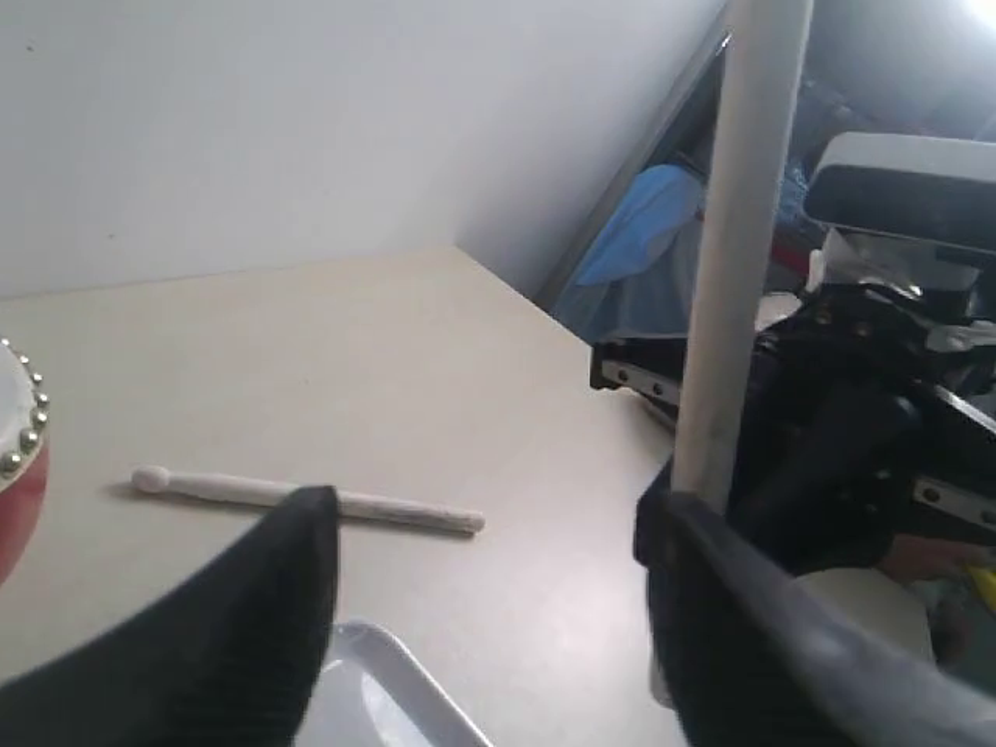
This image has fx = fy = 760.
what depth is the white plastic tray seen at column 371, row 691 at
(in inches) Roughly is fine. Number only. 15
